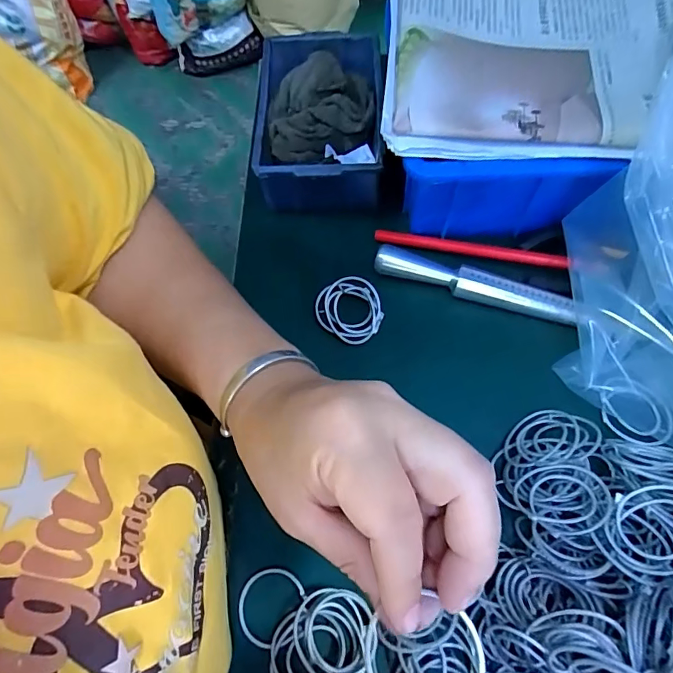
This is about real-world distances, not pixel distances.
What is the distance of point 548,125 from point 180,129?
1.38 meters

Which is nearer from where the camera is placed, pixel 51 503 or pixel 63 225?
pixel 51 503

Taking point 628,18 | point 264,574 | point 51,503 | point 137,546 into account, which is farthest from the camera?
point 628,18

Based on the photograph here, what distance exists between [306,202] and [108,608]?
11.41 inches

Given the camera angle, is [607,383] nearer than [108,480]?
No

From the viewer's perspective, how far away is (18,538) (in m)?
0.14

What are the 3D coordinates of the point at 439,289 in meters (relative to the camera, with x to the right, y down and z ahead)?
(0.077, -0.035, 0.344)

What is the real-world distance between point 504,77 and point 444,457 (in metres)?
0.25

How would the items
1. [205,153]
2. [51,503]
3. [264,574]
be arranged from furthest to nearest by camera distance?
[205,153] → [264,574] → [51,503]

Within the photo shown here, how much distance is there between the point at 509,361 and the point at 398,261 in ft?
0.37

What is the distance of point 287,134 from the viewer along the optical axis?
328 mm

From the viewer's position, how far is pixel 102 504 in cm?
15.6

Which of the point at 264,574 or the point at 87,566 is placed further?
the point at 264,574

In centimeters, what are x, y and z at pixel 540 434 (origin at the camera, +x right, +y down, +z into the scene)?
(13.1, 6.3, 29.7)

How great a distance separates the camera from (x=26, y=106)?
18.2 centimetres

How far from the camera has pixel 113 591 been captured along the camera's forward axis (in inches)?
6.40

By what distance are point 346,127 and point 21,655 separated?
0.35m

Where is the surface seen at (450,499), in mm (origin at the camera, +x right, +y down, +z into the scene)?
(38, 54, 154)

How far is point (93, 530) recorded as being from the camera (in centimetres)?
15.5

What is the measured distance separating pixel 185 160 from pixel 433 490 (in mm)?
1400

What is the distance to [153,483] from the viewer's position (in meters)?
0.17

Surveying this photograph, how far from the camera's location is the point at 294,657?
0.817 ft

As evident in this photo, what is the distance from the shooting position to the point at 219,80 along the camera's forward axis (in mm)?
1474
